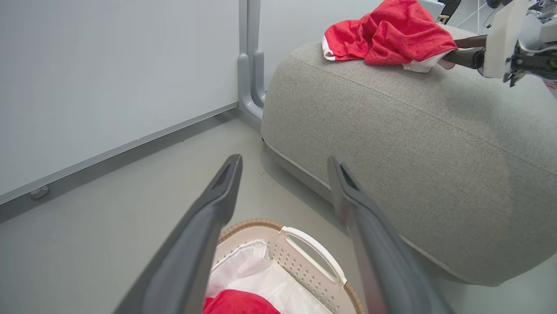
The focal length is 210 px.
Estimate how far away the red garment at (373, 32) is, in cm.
36.0
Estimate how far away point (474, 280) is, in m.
0.357
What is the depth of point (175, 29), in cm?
49.3
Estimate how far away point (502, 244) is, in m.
0.295
